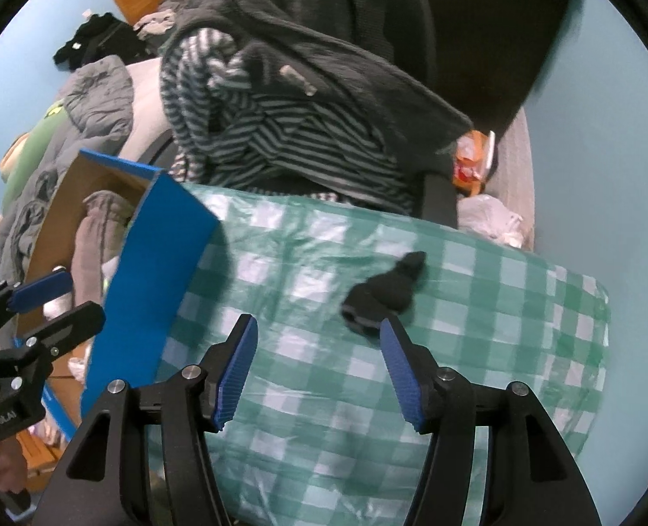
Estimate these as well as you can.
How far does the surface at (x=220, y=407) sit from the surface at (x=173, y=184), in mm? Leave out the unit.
199

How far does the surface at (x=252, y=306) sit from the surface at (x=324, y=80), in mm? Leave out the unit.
302

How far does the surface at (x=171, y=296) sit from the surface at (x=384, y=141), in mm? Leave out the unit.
350

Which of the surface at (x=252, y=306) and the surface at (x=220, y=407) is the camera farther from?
surface at (x=252, y=306)

